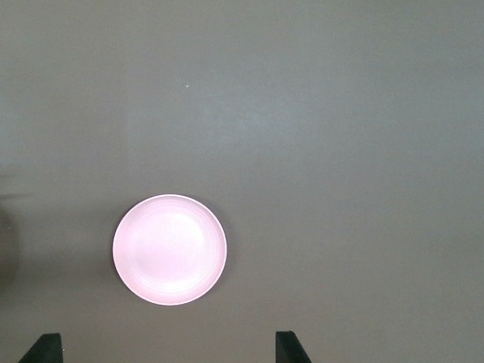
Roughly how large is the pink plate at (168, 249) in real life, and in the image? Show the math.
Real span ≈ 19.6 cm
Opposite edges: (130, 289), (209, 210)
Span in the image = √((209 - 130)² + (289 - 210)²) = 112 px
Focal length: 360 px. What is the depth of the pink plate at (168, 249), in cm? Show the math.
Depth = focal length · real span / span in the image = 360 · 19.6 / 112 = 63.0 cm
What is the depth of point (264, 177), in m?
0.64
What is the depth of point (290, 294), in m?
0.67
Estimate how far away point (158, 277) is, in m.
0.65
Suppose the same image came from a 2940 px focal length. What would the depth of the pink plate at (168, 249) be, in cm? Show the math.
Depth = focal length · real span / span in the image = 2940 · 19.6 / 112 = 514.5 cm
